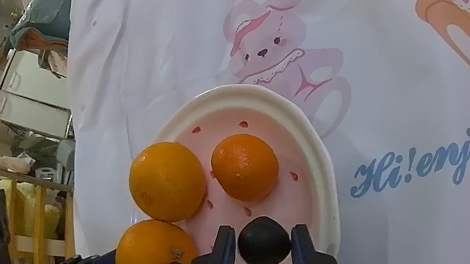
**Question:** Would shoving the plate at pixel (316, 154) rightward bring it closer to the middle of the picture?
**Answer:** no

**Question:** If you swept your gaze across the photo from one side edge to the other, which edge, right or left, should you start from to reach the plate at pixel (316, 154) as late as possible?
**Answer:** left

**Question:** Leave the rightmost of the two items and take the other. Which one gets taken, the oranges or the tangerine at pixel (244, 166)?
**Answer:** the oranges

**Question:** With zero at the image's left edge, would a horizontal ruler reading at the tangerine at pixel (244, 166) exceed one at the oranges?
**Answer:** yes

